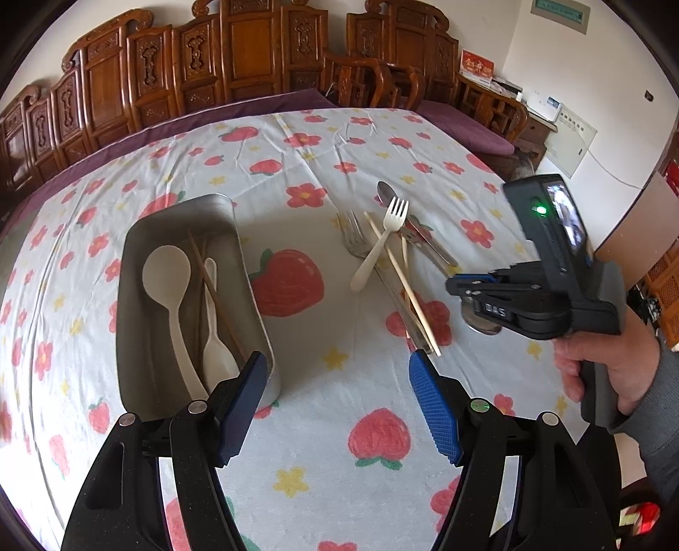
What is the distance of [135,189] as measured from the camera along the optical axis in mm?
322

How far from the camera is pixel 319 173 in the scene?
1.181ft

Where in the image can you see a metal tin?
(259, 321)

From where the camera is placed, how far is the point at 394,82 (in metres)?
0.721

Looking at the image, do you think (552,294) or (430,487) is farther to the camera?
(430,487)

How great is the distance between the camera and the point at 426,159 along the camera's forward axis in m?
0.430

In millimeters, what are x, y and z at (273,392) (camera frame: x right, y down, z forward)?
(-47, 76, 176)

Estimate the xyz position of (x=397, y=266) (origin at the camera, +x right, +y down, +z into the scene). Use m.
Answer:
(0.061, -0.023, 0.266)

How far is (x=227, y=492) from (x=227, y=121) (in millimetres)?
659

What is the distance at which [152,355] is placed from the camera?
0.190 metres

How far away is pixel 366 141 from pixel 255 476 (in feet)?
1.733

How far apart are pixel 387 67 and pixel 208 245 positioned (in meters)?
0.734

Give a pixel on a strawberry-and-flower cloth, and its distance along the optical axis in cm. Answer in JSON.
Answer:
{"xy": [322, 424], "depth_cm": 18.3}

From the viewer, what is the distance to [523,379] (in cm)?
21.3

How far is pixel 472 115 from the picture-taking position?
1.088 meters

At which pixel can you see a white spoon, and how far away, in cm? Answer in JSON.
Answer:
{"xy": [166, 271], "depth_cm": 21.6}

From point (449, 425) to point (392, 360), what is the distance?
148 mm

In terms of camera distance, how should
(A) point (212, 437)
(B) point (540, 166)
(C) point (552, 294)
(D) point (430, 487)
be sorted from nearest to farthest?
(A) point (212, 437) → (C) point (552, 294) → (D) point (430, 487) → (B) point (540, 166)

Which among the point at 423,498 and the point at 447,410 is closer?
the point at 447,410

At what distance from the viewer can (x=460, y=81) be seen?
1035 mm
